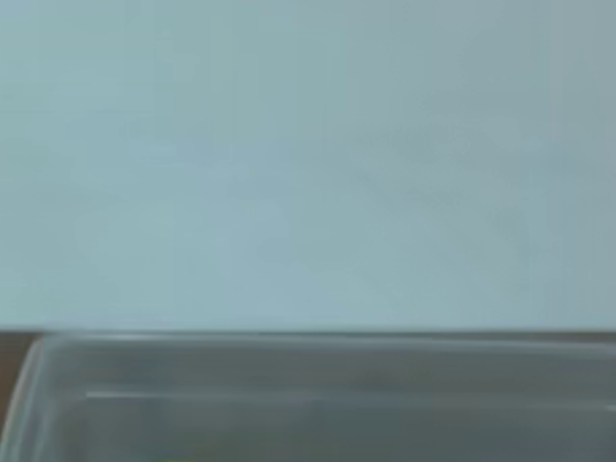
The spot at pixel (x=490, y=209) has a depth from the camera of 0.679 m.
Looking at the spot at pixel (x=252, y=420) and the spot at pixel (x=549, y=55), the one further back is the spot at pixel (x=549, y=55).
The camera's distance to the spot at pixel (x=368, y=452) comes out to 0.475 m.
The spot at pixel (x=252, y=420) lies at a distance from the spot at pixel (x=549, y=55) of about 0.347 m.
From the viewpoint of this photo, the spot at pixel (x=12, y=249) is 0.624 m away.
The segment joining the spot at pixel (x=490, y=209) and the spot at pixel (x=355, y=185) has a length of 0.104 m.
